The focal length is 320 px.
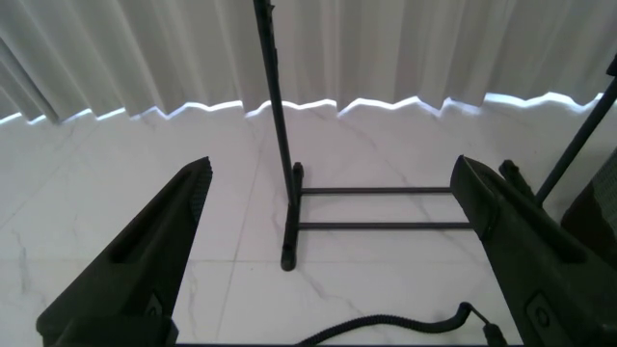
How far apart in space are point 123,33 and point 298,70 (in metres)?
0.721

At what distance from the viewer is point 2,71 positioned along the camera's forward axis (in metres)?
1.329

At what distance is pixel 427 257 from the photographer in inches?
33.82

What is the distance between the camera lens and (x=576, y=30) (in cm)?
117.4

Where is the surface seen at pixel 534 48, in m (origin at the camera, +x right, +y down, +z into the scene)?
(0.892, -0.496, 1.218)

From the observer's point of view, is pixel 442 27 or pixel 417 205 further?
pixel 442 27

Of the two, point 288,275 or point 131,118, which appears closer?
point 288,275

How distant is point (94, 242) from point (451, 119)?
1.409m

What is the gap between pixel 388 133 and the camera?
127.5cm

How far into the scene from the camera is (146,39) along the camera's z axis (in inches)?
49.39

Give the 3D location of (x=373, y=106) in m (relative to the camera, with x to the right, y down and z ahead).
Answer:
(0.299, -0.308, 1.419)

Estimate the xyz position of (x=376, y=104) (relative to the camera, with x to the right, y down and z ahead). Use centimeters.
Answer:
(31.2, -31.7, 141.7)

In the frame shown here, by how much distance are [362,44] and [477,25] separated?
1.397 feet

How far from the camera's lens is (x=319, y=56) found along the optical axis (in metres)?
1.293

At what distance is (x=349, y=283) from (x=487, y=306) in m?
0.336

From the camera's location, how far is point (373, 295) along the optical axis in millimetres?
792

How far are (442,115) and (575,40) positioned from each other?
1.786 feet

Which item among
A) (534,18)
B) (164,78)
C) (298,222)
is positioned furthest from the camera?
(164,78)

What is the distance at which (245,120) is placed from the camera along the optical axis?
55.24 inches

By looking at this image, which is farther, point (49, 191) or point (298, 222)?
point (49, 191)

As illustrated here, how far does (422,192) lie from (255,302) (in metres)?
0.620

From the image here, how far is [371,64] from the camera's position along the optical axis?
51.28 inches

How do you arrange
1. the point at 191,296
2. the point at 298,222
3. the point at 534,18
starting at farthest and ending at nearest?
the point at 534,18 > the point at 298,222 > the point at 191,296
